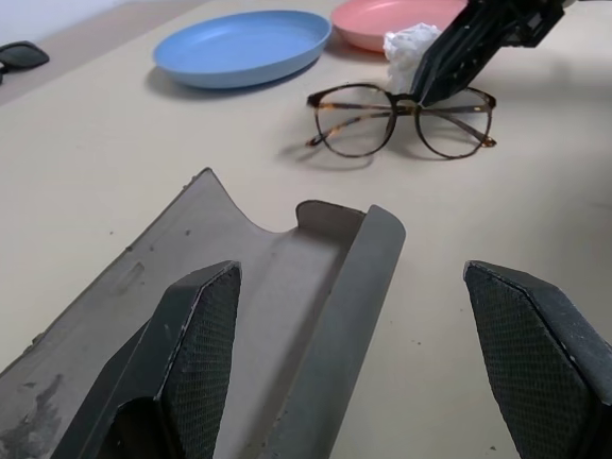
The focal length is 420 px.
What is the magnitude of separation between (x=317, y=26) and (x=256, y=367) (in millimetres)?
405

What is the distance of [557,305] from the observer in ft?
0.234

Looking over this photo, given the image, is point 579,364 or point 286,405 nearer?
point 579,364

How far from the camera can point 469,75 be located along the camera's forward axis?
0.260 meters

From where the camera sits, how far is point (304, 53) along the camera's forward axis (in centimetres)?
38.5

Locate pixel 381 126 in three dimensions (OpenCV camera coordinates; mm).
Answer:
(57, -77, 313)

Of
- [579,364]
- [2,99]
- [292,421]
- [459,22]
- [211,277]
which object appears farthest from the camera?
[2,99]

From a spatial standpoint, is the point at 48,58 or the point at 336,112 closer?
the point at 336,112

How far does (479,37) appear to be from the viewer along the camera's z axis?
0.807 ft

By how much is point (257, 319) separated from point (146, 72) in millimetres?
393

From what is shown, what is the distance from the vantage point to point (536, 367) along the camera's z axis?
0.226ft

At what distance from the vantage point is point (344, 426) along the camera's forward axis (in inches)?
6.10

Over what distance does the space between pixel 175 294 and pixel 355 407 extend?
0.111 metres

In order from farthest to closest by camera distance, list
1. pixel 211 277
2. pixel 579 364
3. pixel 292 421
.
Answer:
pixel 292 421 > pixel 211 277 > pixel 579 364

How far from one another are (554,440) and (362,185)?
217mm

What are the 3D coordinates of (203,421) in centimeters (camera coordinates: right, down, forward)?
(-1.8, 3.3, 7.2)

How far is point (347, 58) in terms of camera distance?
0.425m

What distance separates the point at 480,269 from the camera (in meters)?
0.095

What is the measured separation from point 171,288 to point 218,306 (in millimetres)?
10

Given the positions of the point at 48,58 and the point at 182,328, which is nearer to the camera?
the point at 182,328

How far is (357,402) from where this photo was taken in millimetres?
163

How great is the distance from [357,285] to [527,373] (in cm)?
10.1

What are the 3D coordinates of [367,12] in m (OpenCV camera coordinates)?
(0.079, -0.281, 0.538)
